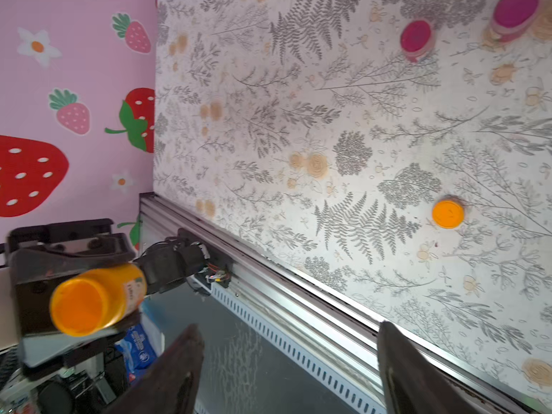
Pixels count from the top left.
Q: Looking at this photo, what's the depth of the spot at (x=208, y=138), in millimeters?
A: about 541 mm
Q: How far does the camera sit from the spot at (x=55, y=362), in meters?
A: about 0.175 m
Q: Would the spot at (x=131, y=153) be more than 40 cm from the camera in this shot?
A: yes
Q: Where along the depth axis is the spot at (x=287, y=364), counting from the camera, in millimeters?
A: about 484 mm
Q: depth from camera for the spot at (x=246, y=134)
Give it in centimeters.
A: about 47.2 cm
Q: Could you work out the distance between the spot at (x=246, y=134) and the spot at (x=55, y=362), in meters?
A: about 0.388 m
